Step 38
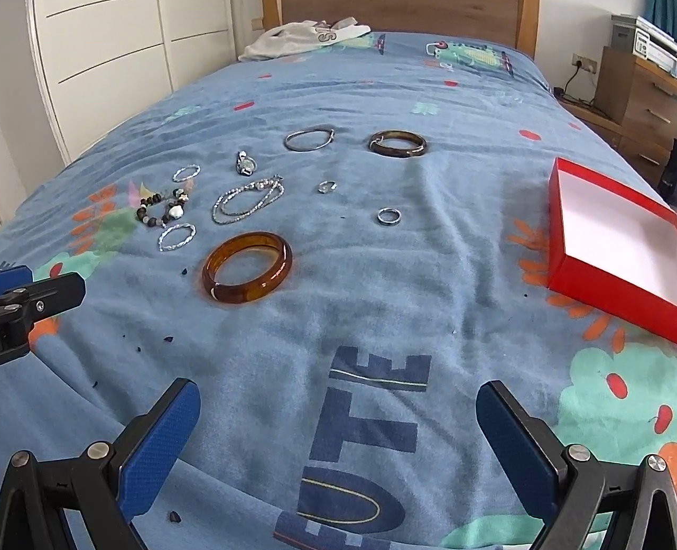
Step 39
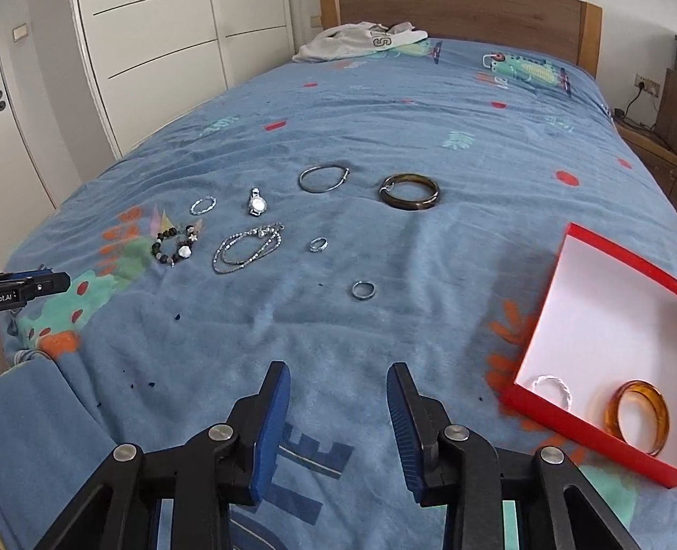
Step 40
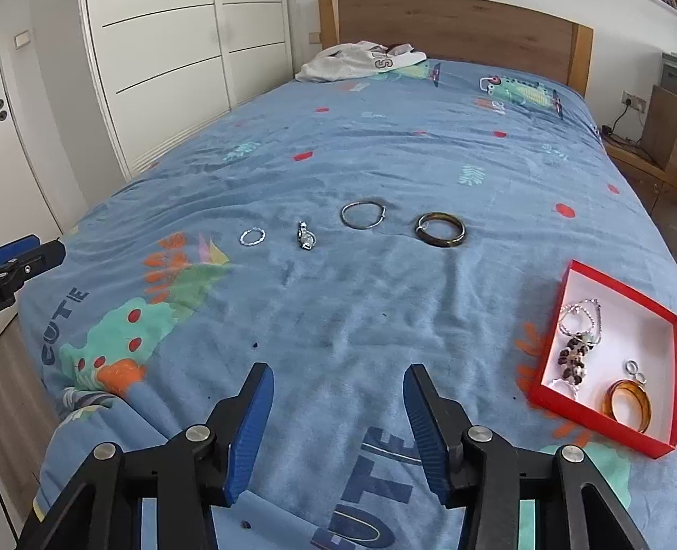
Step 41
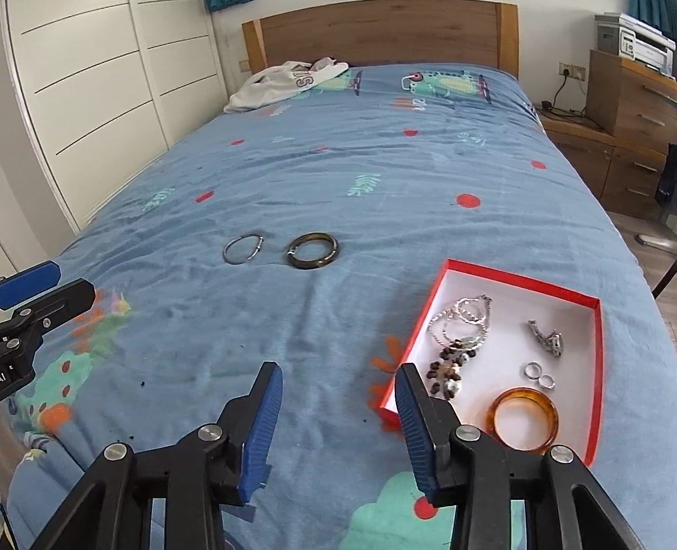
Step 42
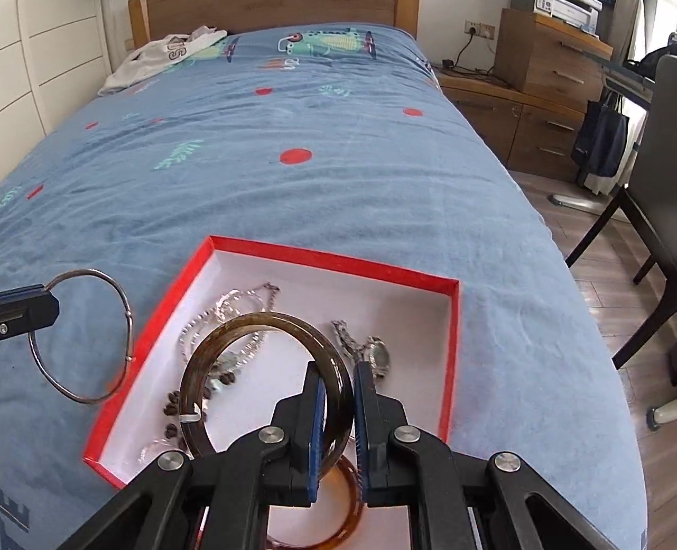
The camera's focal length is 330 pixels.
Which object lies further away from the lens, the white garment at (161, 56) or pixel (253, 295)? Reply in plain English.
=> Probably the white garment at (161, 56).
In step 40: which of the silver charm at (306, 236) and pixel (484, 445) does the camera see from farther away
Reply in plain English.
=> That would be the silver charm at (306, 236).
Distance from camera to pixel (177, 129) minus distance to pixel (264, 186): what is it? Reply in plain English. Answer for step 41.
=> It's 89.3 cm farther away.
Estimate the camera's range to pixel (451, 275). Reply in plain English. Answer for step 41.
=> Estimated at 38.8 cm.
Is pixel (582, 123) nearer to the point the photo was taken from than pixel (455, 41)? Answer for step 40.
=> Yes.
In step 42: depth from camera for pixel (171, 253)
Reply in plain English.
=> It's about 29.8 cm away.
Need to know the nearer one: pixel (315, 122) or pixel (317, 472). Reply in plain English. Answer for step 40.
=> Pixel (317, 472) is in front.
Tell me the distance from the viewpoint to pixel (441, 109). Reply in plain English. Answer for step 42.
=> Around 64.4 cm.
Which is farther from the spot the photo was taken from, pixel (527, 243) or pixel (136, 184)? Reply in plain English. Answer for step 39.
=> Looks like pixel (136, 184).
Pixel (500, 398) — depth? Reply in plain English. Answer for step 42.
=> Its depth is about 19.4 cm.
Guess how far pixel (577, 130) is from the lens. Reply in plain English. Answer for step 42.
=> The depth is 120.6 cm.
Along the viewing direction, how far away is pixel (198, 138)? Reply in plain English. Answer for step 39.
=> That's 63.2 cm.
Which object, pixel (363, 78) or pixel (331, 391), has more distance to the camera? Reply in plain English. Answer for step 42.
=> Pixel (363, 78) is more distant.
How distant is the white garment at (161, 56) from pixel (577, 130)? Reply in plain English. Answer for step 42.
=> About 198.3 cm, straight-line.
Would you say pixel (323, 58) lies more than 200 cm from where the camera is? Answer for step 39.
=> No.
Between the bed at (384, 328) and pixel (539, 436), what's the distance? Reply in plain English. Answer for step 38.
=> About 14.5 cm, straight-line.
